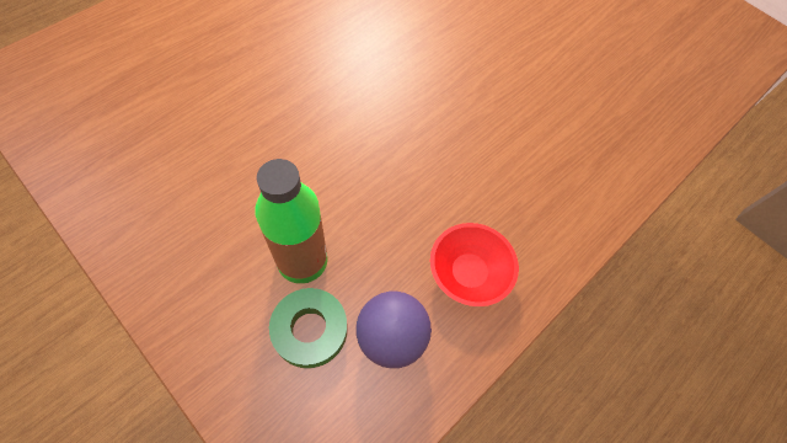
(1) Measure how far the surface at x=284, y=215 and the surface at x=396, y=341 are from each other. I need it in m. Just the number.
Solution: 0.136
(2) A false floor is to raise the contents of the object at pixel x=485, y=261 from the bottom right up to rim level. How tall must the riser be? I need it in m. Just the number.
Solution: 0.021
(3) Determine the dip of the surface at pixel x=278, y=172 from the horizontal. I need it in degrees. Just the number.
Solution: 0
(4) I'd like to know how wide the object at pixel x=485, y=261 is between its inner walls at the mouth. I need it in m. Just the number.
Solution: 0.078
